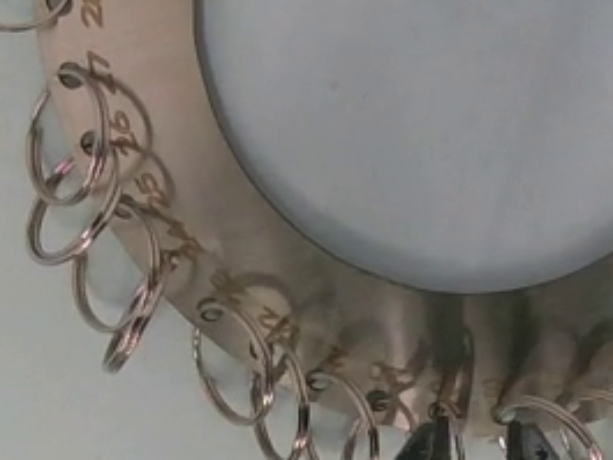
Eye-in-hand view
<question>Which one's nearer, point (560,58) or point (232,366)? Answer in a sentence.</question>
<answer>Looking at point (560,58) and point (232,366), the camera sits closer to point (560,58).</answer>
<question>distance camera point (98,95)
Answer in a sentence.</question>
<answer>In camera coordinates, point (98,95) has a depth of 15.9 cm.</answer>
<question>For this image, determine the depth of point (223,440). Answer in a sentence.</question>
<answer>The depth of point (223,440) is 17.1 cm.</answer>
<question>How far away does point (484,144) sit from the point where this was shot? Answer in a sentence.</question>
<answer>In this image, the depth of point (484,144) is roughly 14.7 cm.</answer>
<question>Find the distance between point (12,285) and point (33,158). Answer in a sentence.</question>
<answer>The Euclidean distance from point (12,285) to point (33,158) measures 2.5 cm.</answer>
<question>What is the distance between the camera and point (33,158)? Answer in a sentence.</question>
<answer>In this image, the depth of point (33,158) is roughly 16.5 cm.</answer>
